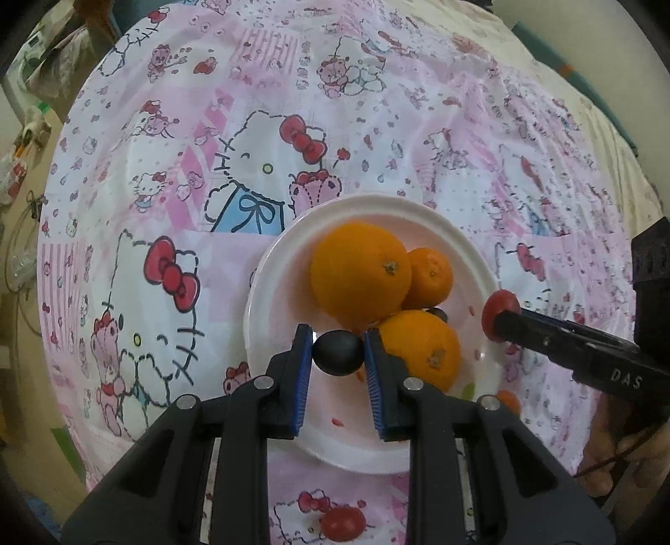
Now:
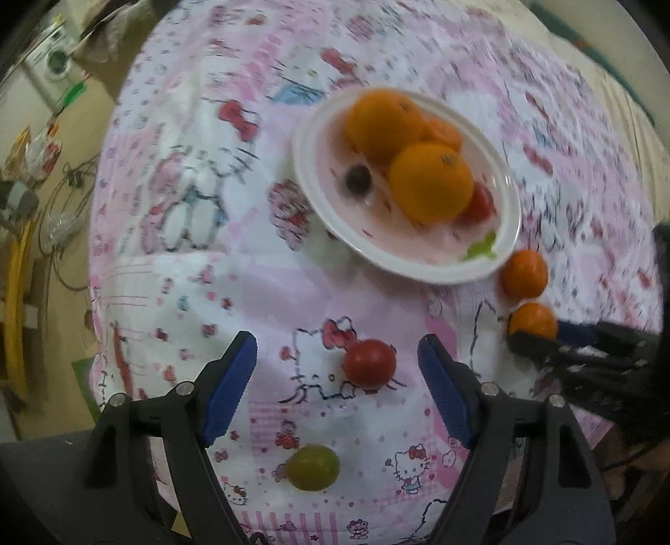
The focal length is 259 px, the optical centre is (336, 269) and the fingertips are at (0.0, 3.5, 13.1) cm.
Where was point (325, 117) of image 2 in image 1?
[282, 262]
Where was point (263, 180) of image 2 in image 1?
[213, 366]
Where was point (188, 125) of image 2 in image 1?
[114, 272]
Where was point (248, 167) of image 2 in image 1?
[193, 354]
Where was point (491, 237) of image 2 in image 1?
[469, 391]
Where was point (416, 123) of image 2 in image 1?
[401, 287]
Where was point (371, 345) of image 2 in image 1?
[343, 513]
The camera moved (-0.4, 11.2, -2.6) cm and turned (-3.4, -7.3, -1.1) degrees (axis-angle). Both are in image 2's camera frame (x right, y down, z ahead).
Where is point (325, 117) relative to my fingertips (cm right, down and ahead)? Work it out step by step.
Match in image 1: (282, 262)
Lens distortion: too large to triangulate
Depth by eye ≈ 18.4 cm
Right of the camera ≈ -0.9 cm
Down from the camera ≈ -12.4 cm
From the fingertips = (right, down, depth) − fingertips = (-0.9, -12.4, 18.4) − (0.0, 3.5, 13.1) = (-0.9, -15.9, 5.3) cm
Would closing now pinch that exact spot? no
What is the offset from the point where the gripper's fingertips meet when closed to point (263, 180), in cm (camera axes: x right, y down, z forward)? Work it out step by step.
Match in image 1: (213, 366)
Lens distortion: too large to triangulate
Depth by eye ≈ 17.1 cm
Right of the camera ≈ -5.2 cm
Down from the camera ≈ -6.3 cm
From the fingertips = (right, down, depth) − fingertips = (-5.2, -6.3, 17.1) − (0.0, 3.5, 13.1) = (-5.2, -9.8, 4.0) cm
Would closing now pinch that exact spot? no
